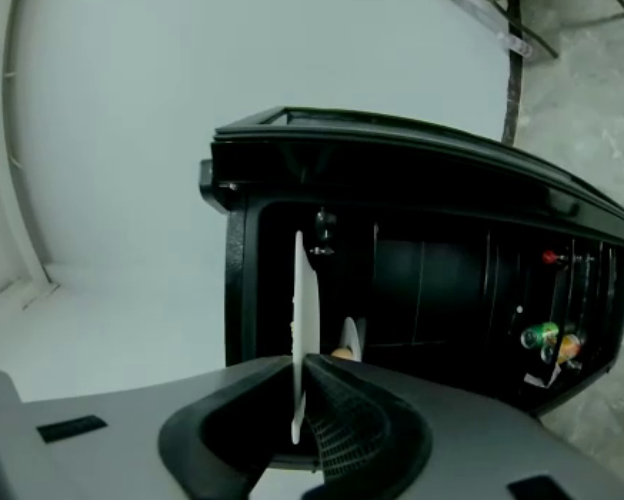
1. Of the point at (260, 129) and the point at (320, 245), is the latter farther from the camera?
Yes.
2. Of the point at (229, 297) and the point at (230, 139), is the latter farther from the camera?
No.
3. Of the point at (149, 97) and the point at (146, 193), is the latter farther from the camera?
Yes.
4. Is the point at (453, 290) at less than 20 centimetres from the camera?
No.
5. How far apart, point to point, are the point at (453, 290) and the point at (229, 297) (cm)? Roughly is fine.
55 centimetres.
